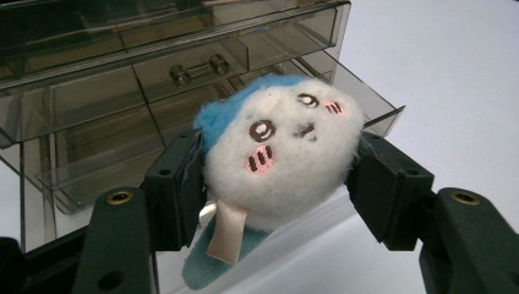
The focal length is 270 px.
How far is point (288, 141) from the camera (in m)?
0.07
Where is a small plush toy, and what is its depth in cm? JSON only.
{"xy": [282, 130], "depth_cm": 7.5}
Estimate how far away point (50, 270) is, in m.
0.06
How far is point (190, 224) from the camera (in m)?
0.08
